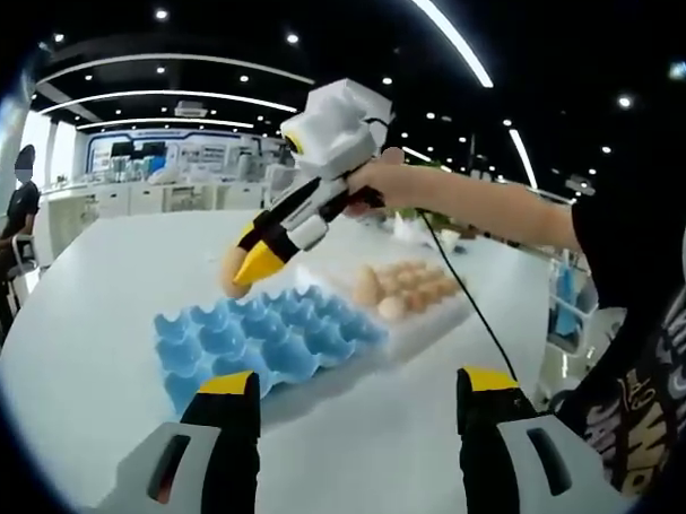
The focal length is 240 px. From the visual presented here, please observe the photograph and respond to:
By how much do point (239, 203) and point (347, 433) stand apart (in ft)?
9.337

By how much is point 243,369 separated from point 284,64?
433.8 cm

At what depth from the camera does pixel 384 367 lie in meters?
0.254

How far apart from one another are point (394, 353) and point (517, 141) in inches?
202.95

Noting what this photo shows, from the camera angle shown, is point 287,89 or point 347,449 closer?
point 347,449

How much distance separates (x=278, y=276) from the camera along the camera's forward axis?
44.6cm

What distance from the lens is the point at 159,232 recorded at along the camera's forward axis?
0.565 meters

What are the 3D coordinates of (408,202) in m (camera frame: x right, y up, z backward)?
(0.072, 0.060, -0.254)

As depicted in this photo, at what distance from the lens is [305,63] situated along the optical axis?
2865 mm

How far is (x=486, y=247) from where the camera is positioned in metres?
1.167

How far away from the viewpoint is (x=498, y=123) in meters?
3.124

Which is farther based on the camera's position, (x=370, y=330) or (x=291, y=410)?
(x=370, y=330)

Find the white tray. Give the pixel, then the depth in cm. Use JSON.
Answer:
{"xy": [435, 314], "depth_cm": 33.2}

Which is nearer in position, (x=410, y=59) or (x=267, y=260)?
(x=267, y=260)

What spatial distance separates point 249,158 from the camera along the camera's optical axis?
315.2 centimetres

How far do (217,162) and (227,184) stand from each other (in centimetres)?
412.7

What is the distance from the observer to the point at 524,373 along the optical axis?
0.797 feet

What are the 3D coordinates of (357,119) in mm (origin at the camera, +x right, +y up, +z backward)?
(12, 122, -187)
